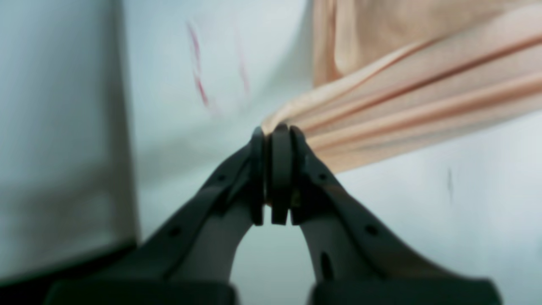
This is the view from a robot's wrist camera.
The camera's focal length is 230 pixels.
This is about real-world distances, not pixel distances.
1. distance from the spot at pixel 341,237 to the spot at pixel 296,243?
9.7 in
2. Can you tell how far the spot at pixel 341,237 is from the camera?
2.6 in
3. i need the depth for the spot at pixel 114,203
17.4 in
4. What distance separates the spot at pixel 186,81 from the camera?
14.9 in
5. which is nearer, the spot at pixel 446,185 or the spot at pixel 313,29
the spot at pixel 446,185
